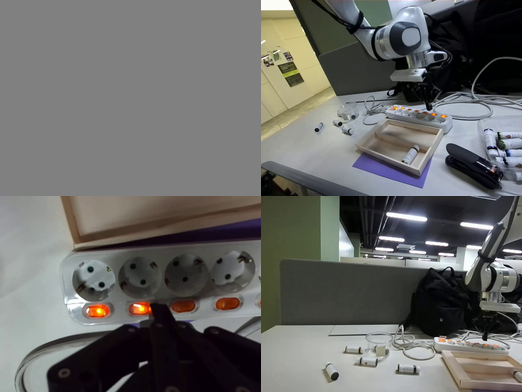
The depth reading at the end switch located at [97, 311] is 0.193 meters.
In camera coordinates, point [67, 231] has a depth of 0.180 meters.
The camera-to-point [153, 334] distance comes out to 0.117 meters.
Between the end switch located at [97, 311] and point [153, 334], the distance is 0.088 meters.
